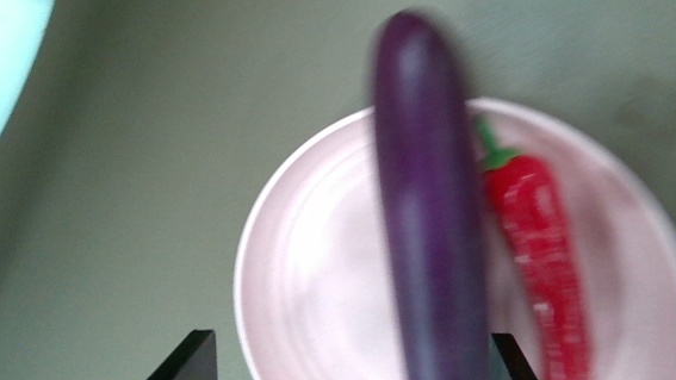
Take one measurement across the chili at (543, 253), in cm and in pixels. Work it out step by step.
Actual span ≈ 2.4 cm
Endpoints: (515, 262), (572, 245)
Span in the image = √((572 − 515)² + (262 − 245)²) = 59 px
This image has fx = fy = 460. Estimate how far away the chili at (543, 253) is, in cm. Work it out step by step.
Depth = focal length × actual span ÷ span in the image = 460 × 2.4 ÷ 59 = 18.7 cm
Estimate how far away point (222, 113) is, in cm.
23.9
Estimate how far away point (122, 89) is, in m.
0.253
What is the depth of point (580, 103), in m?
0.195
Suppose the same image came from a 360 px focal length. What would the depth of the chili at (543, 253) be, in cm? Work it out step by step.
Depth = focal length × actual span ÷ span in the image = 360 × 2.4 ÷ 59 = 14.6 cm
